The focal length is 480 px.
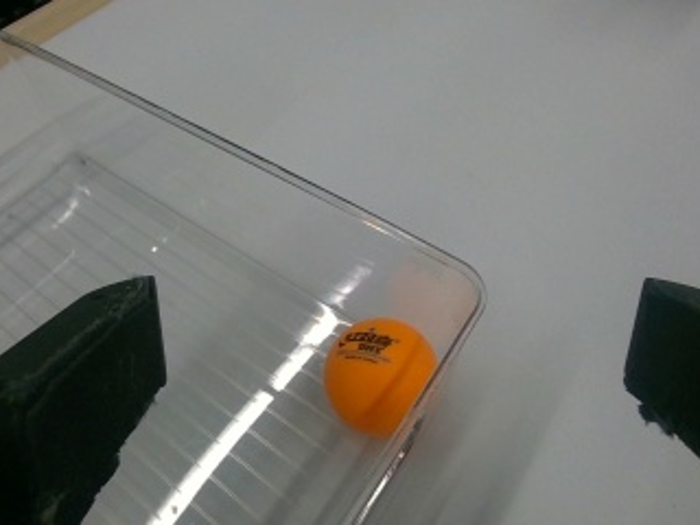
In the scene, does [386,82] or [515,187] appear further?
[386,82]

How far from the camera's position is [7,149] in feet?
0.963

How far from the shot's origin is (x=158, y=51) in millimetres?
342

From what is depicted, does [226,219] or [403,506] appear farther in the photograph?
[226,219]

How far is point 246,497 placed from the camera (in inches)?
6.88

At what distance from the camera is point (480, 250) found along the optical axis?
229mm

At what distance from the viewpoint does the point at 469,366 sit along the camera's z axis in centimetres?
19.8

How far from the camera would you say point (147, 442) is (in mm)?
188

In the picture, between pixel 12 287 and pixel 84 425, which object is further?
pixel 12 287

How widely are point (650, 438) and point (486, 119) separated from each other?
185 mm

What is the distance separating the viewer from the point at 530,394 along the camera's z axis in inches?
7.47

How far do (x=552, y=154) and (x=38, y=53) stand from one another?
0.257 meters

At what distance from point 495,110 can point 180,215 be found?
0.191m

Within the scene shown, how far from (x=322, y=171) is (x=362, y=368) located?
0.473 ft

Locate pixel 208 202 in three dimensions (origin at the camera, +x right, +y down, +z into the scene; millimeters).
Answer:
(-77, -33, 258)

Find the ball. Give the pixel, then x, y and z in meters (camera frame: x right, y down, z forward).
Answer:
(379, 370), at (0.009, 0.034, 0.147)

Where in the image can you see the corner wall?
(458,287)

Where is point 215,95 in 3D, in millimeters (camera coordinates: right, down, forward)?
(-88, -109, 310)

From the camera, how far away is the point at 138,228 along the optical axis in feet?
0.816
